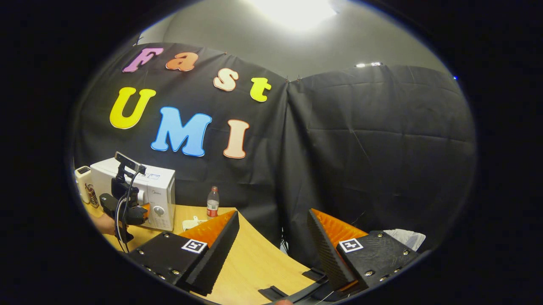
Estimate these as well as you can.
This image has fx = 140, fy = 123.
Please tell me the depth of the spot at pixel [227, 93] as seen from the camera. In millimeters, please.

821

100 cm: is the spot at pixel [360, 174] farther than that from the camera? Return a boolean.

false

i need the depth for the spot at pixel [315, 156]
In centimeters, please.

83.3

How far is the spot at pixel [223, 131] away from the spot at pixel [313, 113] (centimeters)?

63.0

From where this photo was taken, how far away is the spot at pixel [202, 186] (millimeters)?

761

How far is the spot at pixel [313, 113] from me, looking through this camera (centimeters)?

87.9

